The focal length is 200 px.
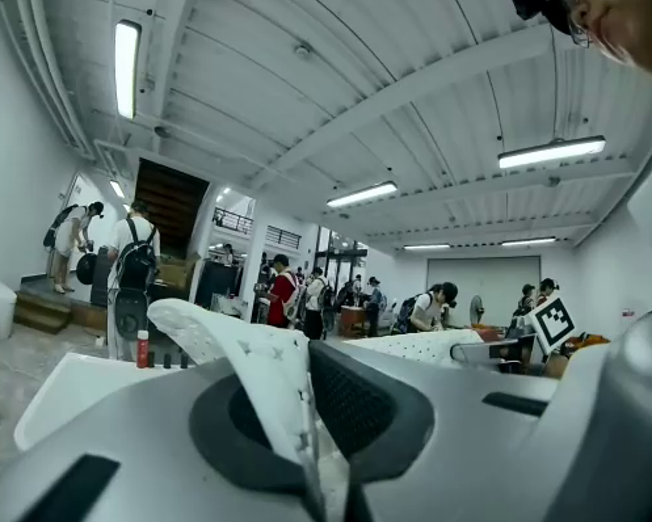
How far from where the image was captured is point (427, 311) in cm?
220.7

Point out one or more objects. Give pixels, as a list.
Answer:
- bathtub (75, 381)
- mat (272, 381)

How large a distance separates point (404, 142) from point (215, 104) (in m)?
2.140

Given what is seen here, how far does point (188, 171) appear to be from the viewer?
251.1cm

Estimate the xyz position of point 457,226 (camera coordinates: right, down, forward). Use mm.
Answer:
(3079, -764, 4217)

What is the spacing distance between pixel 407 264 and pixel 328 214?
310.6 centimetres

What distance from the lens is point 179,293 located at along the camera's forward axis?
2.210m

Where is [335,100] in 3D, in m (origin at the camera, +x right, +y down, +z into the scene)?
(0.125, -1.503, 1.530)

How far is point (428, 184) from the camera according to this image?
2730mm

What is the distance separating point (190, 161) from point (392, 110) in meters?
2.922

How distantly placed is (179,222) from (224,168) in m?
1.764

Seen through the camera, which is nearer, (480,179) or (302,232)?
(480,179)

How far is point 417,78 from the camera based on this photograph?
1.116 meters

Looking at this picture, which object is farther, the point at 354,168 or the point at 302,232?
the point at 302,232

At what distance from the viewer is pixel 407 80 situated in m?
1.175

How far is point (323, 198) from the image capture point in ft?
12.354

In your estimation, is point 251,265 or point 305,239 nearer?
point 251,265

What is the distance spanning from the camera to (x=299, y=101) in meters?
1.562
